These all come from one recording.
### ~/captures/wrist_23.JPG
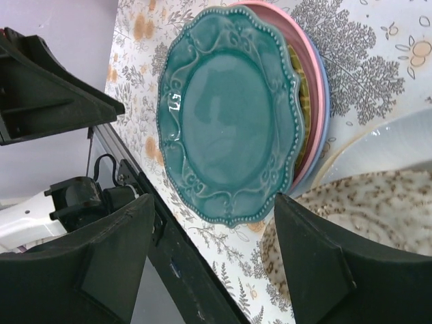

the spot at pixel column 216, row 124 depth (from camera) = 274 mm
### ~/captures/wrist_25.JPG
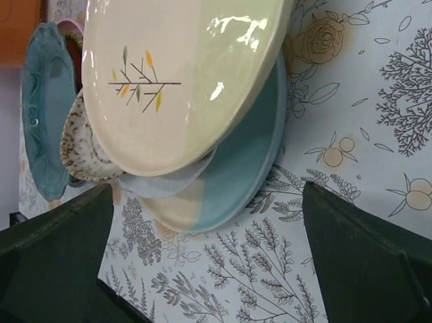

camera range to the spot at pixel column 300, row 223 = 213 mm
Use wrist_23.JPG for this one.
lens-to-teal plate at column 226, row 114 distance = 260 mm
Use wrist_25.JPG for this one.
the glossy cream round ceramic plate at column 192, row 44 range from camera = 196 mm
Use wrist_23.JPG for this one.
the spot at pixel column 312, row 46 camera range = 204 mm
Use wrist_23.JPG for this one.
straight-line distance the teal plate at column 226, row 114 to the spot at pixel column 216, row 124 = 19 mm
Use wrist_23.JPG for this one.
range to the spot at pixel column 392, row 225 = 165 mm
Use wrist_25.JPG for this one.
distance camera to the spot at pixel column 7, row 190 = 811 mm
